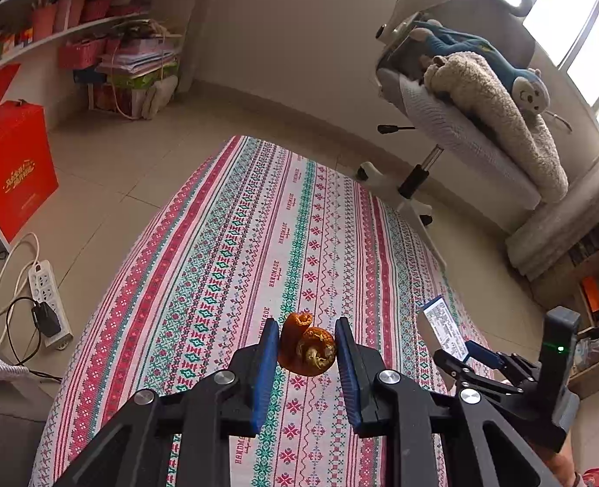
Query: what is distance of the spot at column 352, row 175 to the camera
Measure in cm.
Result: 111.5 centimetres.
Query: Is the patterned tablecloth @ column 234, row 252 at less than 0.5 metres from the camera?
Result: Yep.
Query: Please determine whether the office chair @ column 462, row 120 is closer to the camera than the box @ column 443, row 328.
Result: Nope.
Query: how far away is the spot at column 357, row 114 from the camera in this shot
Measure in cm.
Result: 112.1 centimetres.
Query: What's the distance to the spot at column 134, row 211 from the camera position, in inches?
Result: 25.2 inches.
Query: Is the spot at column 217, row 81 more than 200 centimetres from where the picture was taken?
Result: Nope.
